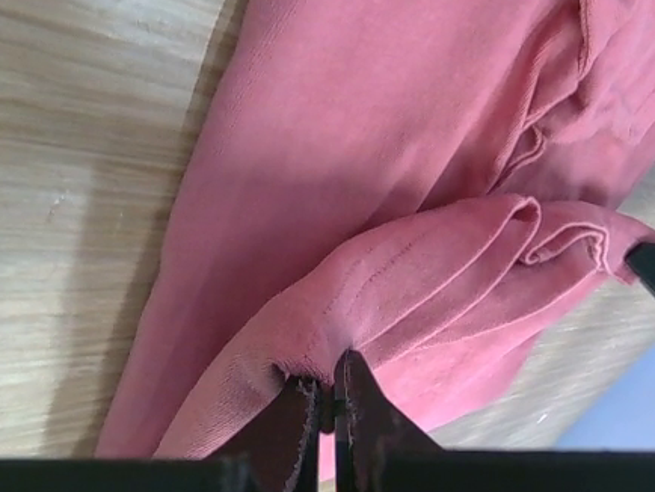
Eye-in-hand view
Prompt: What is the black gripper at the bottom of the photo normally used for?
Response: It is normally used for grasping and holding objects.

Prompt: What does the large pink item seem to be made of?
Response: It seems to be made of soft fabric.

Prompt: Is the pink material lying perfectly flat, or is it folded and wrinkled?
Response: It is folded and wrinkled.

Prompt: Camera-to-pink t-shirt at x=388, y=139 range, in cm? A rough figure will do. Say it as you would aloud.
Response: seventeen centimetres

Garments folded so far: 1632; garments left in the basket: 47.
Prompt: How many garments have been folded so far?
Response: So far, 1632 garments have been folded.

